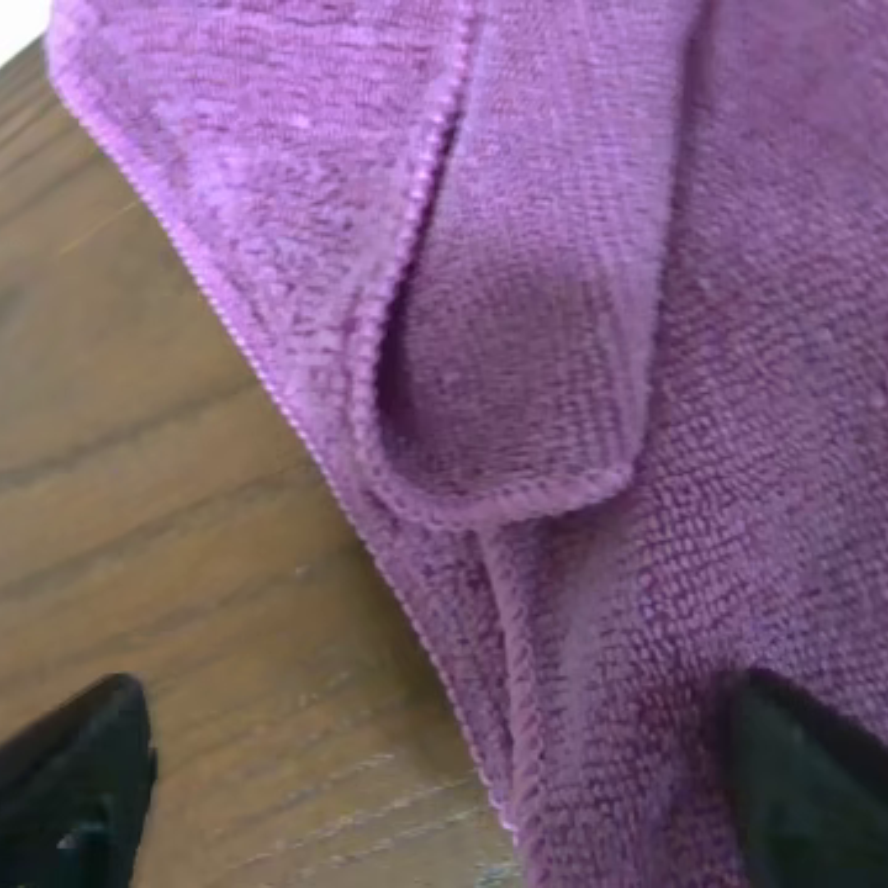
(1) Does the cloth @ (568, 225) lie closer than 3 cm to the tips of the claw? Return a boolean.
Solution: False
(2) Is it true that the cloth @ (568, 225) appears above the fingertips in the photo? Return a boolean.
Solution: True
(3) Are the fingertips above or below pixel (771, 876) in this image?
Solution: Above
